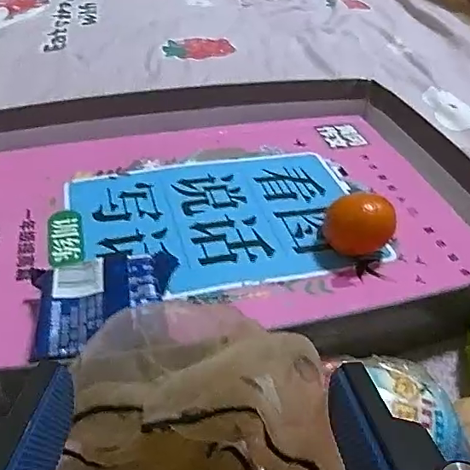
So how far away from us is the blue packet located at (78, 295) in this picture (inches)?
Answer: Roughly 8.3 inches
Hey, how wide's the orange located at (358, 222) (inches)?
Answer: Roughly 1.5 inches
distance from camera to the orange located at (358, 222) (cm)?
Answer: Roughly 25.6 centimetres
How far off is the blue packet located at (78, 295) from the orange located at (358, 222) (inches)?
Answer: Roughly 5.5 inches
